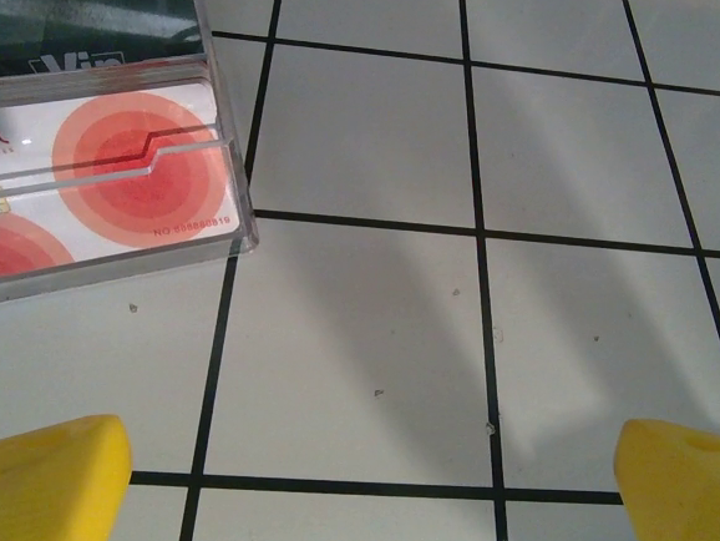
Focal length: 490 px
Input: Which is the more distant of the surface at (399, 138) and the surface at (213, 130)?
Output: The surface at (399, 138).
Input: Let me know the depth of the red-pink card near (106, 175). A rough figure will do.
Output: Approximately 155 mm.
Input: Estimate depth: the dark card near (82, 24). A rough figure will do.
Output: Approximately 164 mm.
Input: Looking at this photo, what's the depth of the surface at (182, 294)? A rough figure will do.
Output: Approximately 183 mm.
Input: Distance between the dark card near (82, 24) and the surface at (584, 350) please
A rough figure will do.
Output: Approximately 215 mm.
